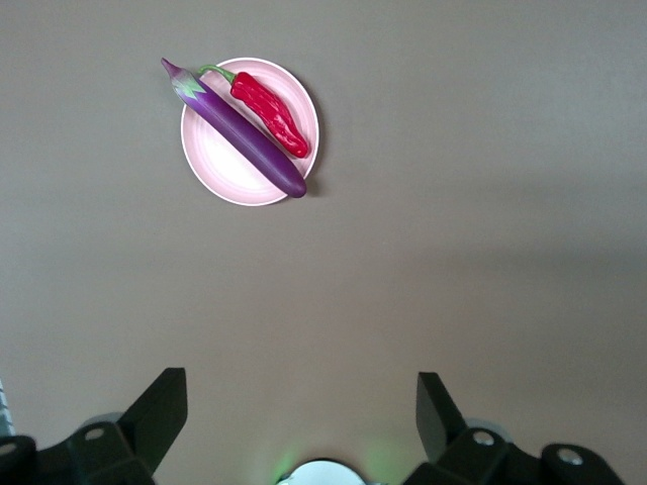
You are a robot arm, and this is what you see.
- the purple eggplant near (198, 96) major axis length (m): 0.249
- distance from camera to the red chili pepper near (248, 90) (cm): 50.9
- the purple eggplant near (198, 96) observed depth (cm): 49.9
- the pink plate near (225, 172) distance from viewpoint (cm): 57.8
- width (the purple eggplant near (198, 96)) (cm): 3.7
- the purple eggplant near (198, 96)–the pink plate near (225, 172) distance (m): 0.115
